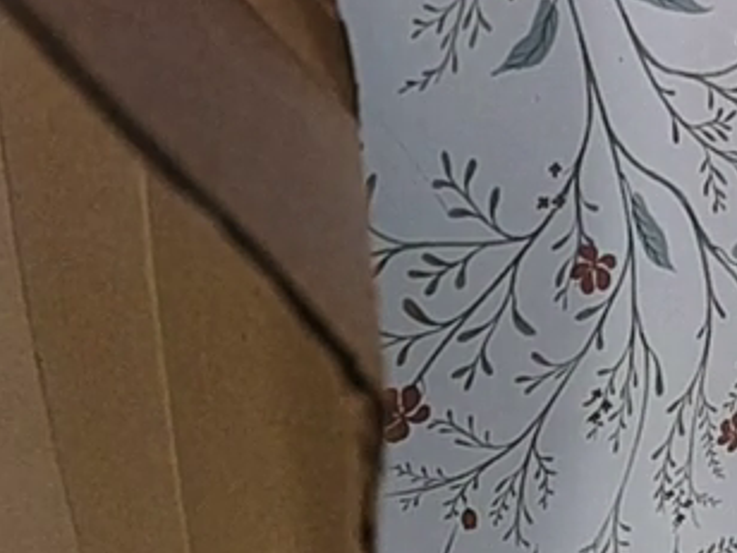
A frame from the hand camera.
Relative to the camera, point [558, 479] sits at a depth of 10.4 inches.
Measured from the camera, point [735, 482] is 10.9 inches away.
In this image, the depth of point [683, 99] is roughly 9.2 inches.
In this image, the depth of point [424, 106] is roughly 8.9 inches.
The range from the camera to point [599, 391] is 10.1 inches.
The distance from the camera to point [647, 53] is 9.0 inches.
